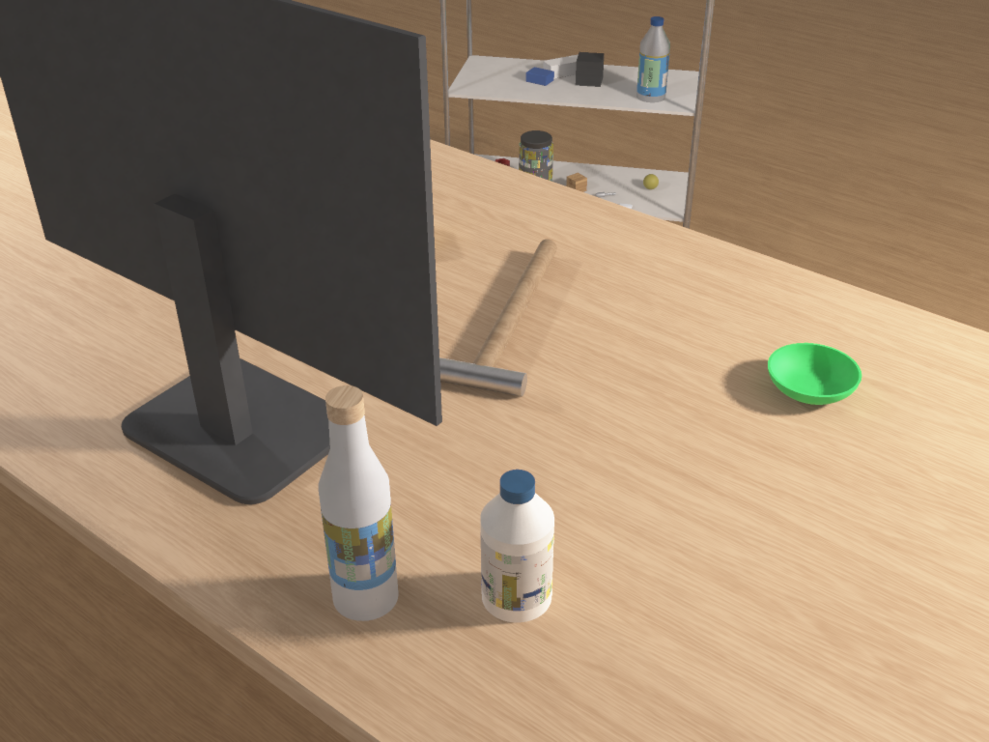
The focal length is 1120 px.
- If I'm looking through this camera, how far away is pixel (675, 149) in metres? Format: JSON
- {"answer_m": 3.71}
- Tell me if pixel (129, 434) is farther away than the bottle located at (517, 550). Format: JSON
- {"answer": true}
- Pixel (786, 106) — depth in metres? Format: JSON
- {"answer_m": 3.99}
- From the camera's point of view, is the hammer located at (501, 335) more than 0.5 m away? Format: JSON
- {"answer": true}
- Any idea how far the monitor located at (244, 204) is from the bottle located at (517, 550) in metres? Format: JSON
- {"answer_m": 0.39}
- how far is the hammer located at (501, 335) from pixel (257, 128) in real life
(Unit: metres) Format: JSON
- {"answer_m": 0.46}
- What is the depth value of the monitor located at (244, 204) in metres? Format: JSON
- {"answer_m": 1.02}
